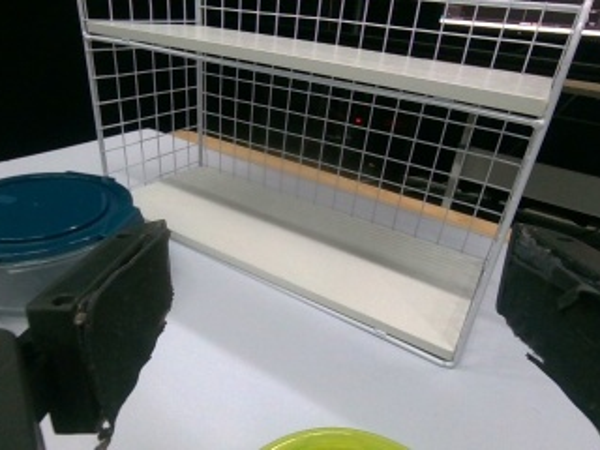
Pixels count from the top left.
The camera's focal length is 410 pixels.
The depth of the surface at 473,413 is 0.273 metres.
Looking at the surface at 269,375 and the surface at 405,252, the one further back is the surface at 405,252.
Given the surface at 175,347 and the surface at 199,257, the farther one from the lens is the surface at 199,257.
